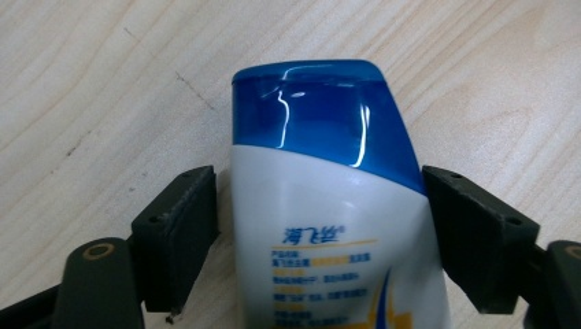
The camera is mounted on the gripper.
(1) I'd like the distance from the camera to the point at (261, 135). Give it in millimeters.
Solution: 74
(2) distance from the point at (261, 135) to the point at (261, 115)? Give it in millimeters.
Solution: 5
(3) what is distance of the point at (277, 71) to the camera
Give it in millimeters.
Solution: 74
